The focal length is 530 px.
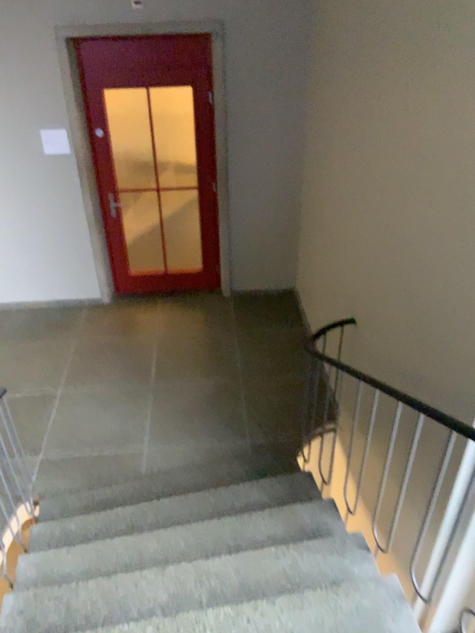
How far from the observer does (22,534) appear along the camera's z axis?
252 cm

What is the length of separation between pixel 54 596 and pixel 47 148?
353cm

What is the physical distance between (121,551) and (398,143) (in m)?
2.37

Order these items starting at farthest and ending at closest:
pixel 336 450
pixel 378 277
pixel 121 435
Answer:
1. pixel 121 435
2. pixel 336 450
3. pixel 378 277

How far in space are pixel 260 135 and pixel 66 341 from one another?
8.21ft

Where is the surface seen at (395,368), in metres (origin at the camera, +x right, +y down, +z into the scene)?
(0.81, 0.30, 2.70)

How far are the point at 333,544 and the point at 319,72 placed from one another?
3.18 meters

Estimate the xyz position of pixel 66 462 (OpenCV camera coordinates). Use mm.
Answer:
(-1160, 1044, 3633)

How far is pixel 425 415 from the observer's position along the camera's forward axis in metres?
1.95

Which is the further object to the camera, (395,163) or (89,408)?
(89,408)

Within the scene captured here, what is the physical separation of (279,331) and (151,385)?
1308 millimetres

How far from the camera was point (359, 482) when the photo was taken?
10.8 feet

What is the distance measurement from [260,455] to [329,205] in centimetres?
185

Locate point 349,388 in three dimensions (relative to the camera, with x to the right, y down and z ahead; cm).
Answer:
(72, 50, 340)

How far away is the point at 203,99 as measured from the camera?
455cm

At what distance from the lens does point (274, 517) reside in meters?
2.78

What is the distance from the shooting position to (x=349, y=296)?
352 cm

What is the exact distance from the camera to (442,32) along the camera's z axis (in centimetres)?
201

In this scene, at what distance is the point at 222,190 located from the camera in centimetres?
489

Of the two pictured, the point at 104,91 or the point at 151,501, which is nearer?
the point at 151,501

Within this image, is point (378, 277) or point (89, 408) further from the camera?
point (89, 408)

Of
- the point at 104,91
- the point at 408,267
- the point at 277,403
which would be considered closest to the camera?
the point at 408,267

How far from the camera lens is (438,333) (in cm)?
222
